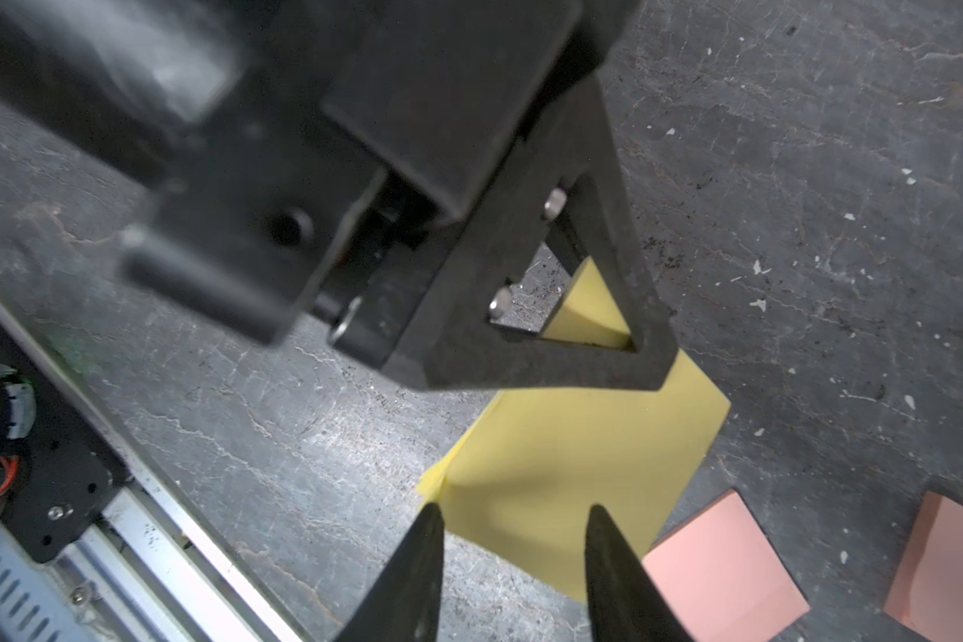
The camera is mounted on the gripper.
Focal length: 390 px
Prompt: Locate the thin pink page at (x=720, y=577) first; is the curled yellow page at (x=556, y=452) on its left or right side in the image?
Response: left

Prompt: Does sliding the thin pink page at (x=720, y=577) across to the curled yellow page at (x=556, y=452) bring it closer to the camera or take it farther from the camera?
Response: closer

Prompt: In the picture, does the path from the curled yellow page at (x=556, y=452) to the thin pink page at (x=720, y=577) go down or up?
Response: down

